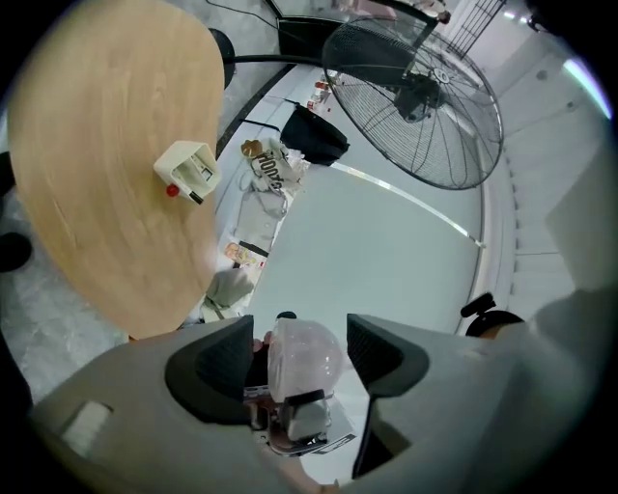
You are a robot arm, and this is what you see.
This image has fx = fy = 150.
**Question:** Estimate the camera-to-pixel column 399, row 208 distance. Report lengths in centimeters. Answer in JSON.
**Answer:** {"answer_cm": 106.9}

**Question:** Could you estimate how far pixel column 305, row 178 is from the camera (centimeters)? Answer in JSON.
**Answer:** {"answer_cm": 110.3}

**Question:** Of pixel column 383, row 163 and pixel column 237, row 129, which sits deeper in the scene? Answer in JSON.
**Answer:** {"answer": "pixel column 383, row 163"}

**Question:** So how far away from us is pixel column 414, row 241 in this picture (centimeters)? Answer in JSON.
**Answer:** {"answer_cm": 103.6}

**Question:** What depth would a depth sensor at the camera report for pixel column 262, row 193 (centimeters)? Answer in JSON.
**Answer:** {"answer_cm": 84.2}

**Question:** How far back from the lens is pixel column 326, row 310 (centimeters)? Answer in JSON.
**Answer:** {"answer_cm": 97.2}

